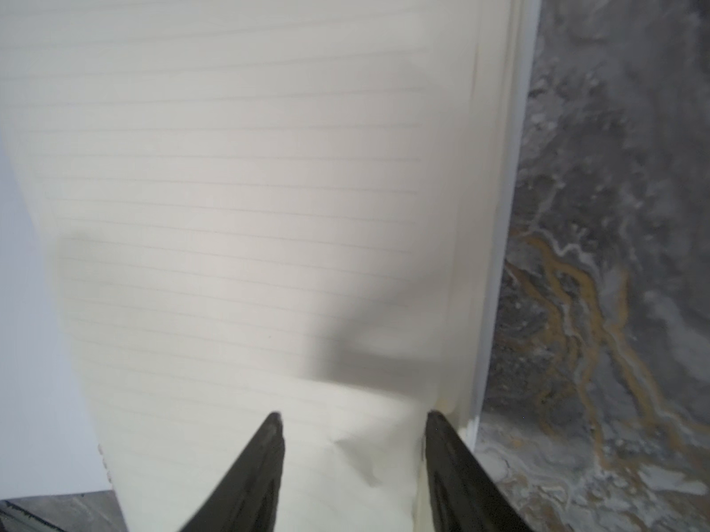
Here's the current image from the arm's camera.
> Estimate how far from the lens the point at (13, 482) is.
It's about 24.5 cm away.
> I want to know how far the point at (310, 459) is from the camera.
Roughly 13.3 cm from the viewpoint.
> How far does the camera sit from the point at (142, 89)?
It's 9.5 cm away.
> How far is the point at (347, 244) from the point at (546, 278)?
Straight line: 5.9 cm.
> Is the point at (546, 278) at less than 4.7 cm from the camera?
Nope
> How far into the scene is the point at (450, 240), counting from the camera?
Looks like 9.0 cm.
